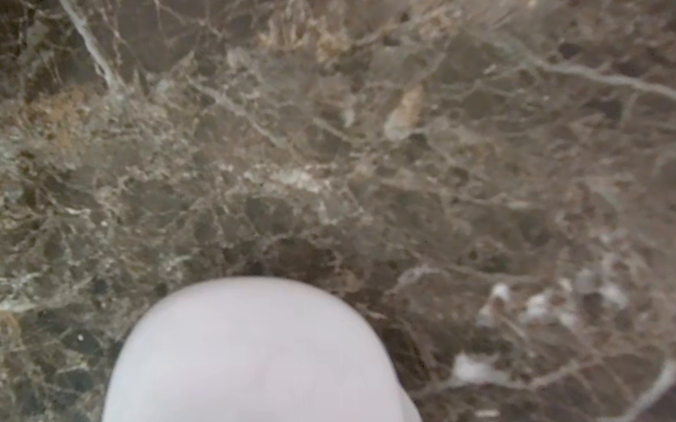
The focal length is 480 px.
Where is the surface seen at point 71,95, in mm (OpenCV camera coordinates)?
(-69, -28, 115)

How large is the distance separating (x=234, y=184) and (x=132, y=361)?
0.156 feet

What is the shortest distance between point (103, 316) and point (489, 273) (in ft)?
0.302

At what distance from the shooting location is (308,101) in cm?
11.8

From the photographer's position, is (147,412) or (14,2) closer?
(147,412)

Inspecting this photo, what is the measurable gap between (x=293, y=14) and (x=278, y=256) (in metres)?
0.055

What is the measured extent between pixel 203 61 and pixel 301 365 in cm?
7.4

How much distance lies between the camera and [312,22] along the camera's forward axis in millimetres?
120

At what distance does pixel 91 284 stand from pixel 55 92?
1.90 inches

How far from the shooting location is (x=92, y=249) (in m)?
0.111

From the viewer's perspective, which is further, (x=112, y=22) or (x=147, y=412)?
(x=112, y=22)

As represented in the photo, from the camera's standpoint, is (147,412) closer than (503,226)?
Yes

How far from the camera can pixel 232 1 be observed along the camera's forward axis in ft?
0.393

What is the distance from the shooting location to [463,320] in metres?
0.114

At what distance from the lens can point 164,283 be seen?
11.1cm

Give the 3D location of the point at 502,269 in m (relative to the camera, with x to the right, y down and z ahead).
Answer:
(0.035, 0.013, 0.116)

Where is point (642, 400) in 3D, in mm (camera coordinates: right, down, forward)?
(63, 38, 114)

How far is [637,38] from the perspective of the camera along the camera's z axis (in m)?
0.123

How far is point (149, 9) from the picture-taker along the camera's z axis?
11.8 centimetres

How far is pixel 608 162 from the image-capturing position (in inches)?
4.71

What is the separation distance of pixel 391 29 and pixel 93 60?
75mm
